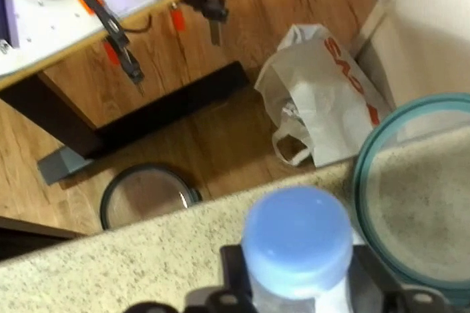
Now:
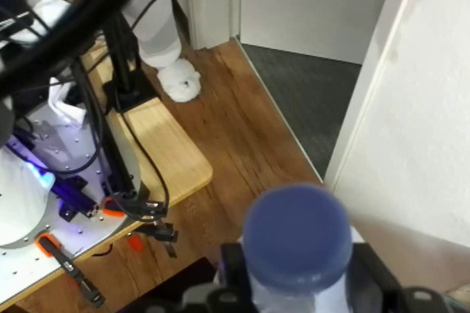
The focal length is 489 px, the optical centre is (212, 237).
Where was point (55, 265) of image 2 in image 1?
[97, 25]
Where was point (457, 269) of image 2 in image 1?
out of view
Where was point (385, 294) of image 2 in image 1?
on the gripper
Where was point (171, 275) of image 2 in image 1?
[200, 77]
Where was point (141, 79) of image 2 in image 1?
out of view
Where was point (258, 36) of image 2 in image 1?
out of view
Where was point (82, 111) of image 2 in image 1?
out of view
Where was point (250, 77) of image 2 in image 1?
out of view
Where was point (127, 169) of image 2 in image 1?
out of view
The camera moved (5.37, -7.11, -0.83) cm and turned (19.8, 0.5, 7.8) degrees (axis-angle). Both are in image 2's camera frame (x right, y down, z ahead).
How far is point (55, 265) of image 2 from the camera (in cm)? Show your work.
In image 1: (97, 25)
Lens distortion: small
Corrected for the turn = (97, 25) rotated by (-19.8, -0.5, -7.8) degrees = (87, 221)
Disparity in y = 221 - 265 = -44 px
Pixels from centre = 221 - 237 = -16 px
Depth = (focal length · move down - pixels from centre · move ahead) / disparity = (489 · (-7.11) - (-16) · (-0.83)) / (-44) = (-3476.79 - 13.28) / (-44) = -3490.07 / (-44) = 79.3 cm
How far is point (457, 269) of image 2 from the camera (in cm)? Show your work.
In image 1: out of view, so can't triangulate
Depth by eye ≈ 85.7 cm
